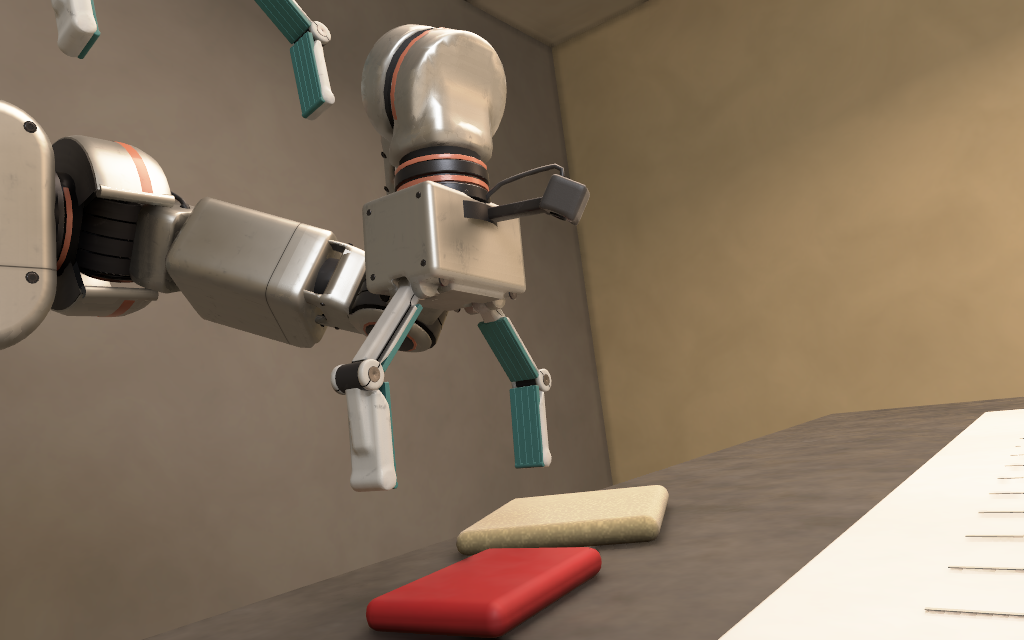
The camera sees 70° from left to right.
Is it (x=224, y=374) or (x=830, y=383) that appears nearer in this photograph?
(x=224, y=374)

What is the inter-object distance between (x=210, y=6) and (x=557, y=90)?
195.0 centimetres

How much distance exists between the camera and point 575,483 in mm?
3293

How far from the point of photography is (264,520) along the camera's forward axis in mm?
2064

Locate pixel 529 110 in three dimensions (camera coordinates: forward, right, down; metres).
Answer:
(3.527, 0.085, -1.015)

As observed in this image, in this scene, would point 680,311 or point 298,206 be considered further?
point 680,311

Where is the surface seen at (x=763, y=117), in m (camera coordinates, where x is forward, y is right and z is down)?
(3.113, 1.075, -0.866)

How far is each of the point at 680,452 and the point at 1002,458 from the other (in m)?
2.718

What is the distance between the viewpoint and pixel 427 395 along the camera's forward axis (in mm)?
2655

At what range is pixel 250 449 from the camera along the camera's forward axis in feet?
6.784

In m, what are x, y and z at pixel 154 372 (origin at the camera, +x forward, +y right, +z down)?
(1.892, -0.929, 0.136)

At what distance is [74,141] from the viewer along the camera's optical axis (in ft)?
2.607

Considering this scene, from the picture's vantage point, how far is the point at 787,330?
9.970ft

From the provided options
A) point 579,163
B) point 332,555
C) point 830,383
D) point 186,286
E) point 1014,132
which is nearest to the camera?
point 186,286

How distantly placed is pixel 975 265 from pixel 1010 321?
8.97 inches

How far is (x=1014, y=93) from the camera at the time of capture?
256.9cm

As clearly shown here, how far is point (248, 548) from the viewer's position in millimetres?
2012

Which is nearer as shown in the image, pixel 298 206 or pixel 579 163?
pixel 298 206

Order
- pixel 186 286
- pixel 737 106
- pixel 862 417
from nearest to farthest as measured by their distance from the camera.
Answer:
pixel 186 286
pixel 862 417
pixel 737 106

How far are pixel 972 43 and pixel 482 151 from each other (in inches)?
113.77

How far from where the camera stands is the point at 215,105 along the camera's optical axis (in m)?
2.170

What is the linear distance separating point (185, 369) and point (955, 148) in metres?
2.719

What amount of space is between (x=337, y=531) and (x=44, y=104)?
140.9 cm
